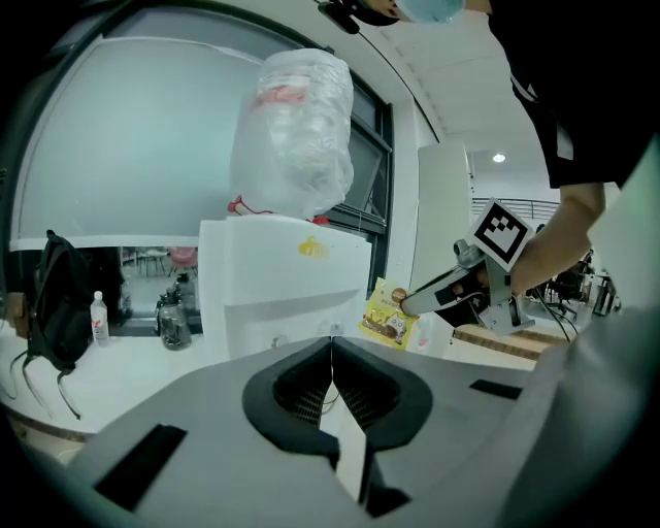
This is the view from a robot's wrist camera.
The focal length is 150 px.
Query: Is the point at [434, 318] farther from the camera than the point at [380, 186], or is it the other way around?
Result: the point at [380, 186]
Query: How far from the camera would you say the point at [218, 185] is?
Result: 24.7in
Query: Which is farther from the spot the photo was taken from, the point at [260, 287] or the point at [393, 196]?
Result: the point at [393, 196]
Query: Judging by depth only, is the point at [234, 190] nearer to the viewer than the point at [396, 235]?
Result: yes
